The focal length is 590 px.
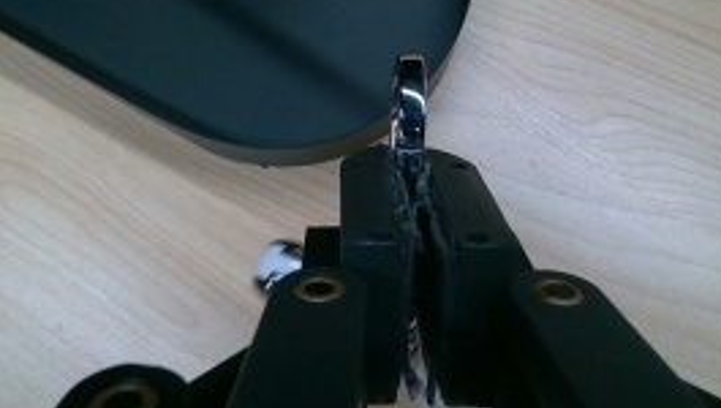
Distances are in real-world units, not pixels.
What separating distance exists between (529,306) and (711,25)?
239 mm

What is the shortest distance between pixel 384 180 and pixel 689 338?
0.19 metres

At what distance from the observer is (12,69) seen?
25.1 cm

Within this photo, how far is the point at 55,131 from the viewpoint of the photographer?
246mm

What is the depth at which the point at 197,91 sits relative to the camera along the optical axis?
9.69 inches

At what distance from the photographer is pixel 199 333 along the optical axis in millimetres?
232

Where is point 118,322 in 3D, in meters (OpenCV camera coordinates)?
(-0.095, 0.046, 0.233)

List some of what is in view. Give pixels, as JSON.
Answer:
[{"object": "small chrome ring", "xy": [406, 107]}]

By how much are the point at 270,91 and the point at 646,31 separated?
0.16 meters

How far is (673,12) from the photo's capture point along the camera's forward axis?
9.89 inches

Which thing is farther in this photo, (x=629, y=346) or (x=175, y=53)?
(x=175, y=53)

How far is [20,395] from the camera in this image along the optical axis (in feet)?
0.75

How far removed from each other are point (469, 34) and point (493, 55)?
0.047 ft

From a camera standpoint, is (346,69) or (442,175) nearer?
(442,175)

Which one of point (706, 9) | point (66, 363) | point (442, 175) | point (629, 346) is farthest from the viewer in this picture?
point (706, 9)

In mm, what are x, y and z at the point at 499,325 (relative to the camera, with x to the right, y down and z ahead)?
(18, 16, 79)

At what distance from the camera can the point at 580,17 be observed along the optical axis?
0.25m

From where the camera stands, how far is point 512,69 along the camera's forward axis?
24.8 cm
